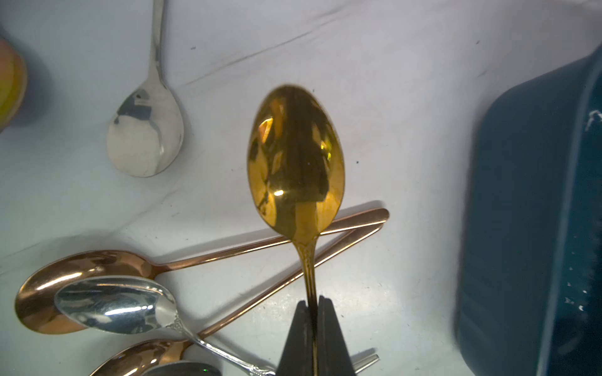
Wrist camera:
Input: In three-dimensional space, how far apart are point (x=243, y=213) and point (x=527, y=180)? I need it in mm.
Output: Approximately 174 millimetres
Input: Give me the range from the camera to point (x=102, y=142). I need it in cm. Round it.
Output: Approximately 12 centimetres
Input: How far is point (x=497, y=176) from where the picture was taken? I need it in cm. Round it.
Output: Approximately 15 centimetres
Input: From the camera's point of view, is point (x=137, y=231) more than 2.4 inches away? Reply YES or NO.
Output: YES
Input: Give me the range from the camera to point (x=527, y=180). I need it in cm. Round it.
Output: Approximately 13 centimetres
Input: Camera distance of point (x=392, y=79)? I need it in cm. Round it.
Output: Approximately 14 centimetres
